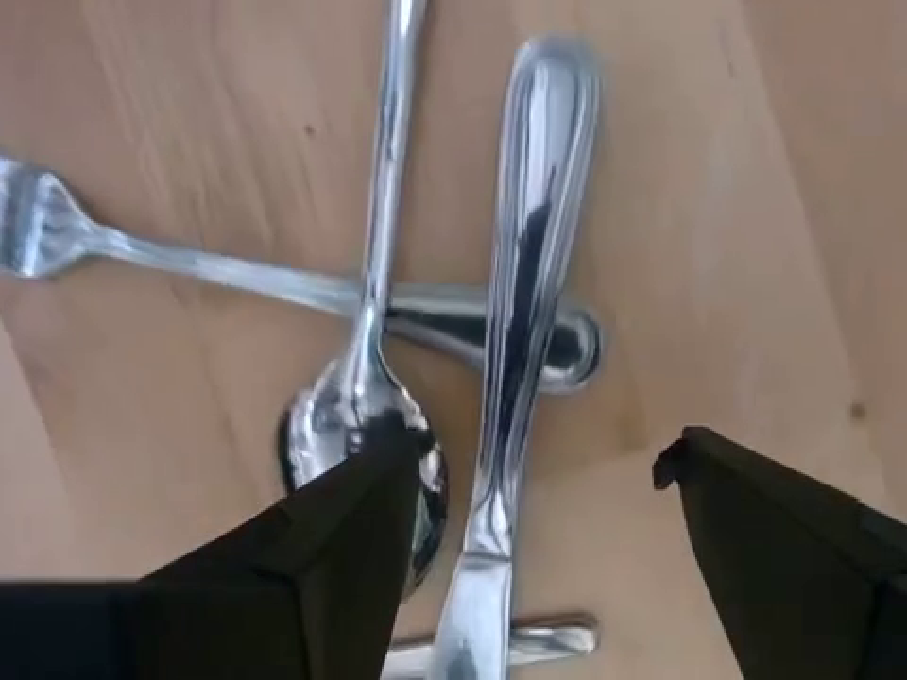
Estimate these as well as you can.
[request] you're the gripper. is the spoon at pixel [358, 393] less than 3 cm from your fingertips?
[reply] no
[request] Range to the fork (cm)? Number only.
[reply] 14.2
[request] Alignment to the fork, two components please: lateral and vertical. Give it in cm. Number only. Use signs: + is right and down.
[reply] -12.8, -3.5
